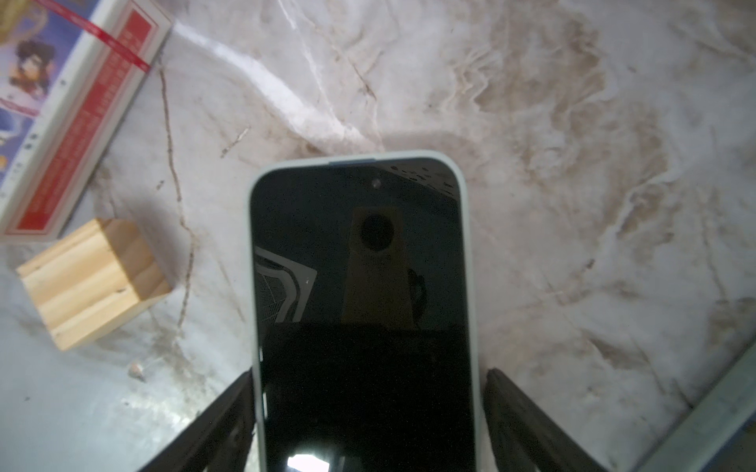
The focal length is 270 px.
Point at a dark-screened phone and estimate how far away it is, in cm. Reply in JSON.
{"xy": [360, 286], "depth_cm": 8.8}
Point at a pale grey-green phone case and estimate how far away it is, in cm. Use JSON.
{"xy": [469, 253], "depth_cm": 8.9}
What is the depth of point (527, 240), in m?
0.098
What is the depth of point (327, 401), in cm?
8.7
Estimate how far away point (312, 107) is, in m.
0.099
